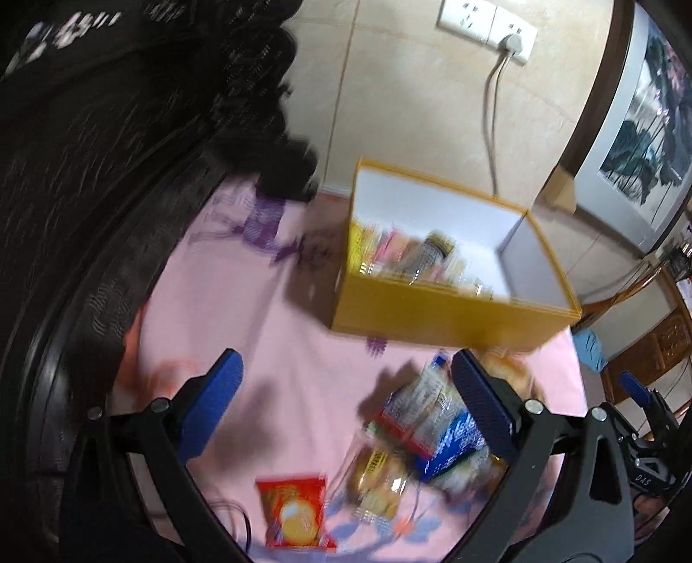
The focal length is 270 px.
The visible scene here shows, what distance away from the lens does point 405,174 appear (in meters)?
0.382

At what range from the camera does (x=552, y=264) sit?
0.322m

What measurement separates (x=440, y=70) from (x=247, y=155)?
359 mm

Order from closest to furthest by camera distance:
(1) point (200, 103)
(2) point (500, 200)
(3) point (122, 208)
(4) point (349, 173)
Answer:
(3) point (122, 208) < (1) point (200, 103) < (2) point (500, 200) < (4) point (349, 173)

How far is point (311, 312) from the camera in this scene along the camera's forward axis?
0.330 meters

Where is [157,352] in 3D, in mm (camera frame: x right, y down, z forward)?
(-214, 87, 238)

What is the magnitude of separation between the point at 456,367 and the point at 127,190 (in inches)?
13.65

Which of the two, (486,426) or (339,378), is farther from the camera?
(339,378)

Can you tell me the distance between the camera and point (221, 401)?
0.085 meters

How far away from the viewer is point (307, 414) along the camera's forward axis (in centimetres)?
25.0

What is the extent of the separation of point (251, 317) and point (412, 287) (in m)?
0.196

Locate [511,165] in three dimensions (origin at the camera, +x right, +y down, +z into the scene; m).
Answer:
(0.342, -0.226, 0.438)

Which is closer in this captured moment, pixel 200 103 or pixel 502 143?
pixel 200 103

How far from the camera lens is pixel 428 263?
0.357 meters

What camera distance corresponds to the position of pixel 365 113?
407 mm

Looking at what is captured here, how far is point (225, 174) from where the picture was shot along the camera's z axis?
0.396m

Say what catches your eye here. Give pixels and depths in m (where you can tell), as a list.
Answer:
- red packet (296, 510)
- pink flowered cloth (277, 312): 0.319 m
- yellow box (454, 310): 0.251 m

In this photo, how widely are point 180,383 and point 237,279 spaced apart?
16.0 centimetres
